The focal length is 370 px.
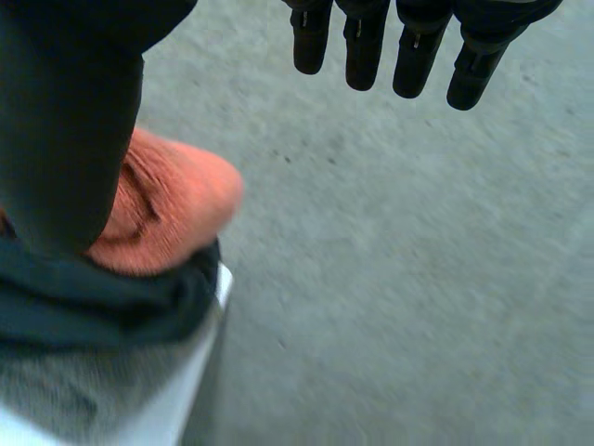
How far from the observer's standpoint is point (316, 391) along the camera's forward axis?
68.5 centimetres

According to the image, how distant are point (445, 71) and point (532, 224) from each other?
31.4cm

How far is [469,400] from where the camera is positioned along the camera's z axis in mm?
703

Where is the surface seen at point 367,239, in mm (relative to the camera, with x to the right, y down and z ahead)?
(128, 34, 642)

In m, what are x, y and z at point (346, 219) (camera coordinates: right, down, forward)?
(0.091, 0.000, 0.635)

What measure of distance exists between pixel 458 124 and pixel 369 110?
155 millimetres

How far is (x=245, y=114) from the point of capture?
599mm

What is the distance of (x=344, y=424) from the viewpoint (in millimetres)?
699

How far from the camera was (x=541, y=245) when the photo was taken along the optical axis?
658 millimetres

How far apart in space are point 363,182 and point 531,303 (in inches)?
15.53

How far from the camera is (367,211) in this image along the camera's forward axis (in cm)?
63.4

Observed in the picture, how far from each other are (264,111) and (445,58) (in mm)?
311

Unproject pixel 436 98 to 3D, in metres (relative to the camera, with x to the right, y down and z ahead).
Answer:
(0.239, -0.204, 0.608)

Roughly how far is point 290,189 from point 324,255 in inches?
5.19

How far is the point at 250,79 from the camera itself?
1.935 feet

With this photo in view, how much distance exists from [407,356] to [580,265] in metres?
0.359

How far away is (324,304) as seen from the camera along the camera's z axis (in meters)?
0.658

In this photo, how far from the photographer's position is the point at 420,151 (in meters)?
0.621
